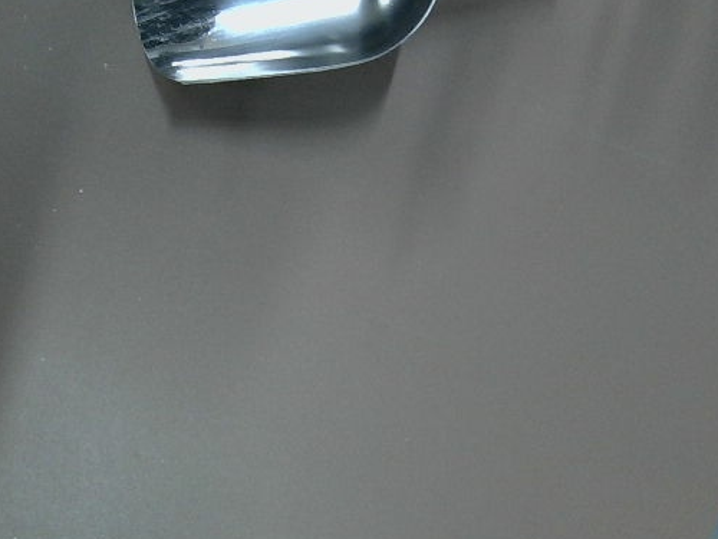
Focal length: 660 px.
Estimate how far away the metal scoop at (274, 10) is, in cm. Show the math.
Real size ≈ 13.9 cm
Edges: (135, 10), (430, 10)
Size in pixels = 430 − 135 = 295 px
Depth = focal length × real size ÷ size in pixels = 660 × 13.9 ÷ 295 = 31.1 cm
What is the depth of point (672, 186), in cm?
37.9
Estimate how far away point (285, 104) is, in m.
0.343
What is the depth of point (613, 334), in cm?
38.0
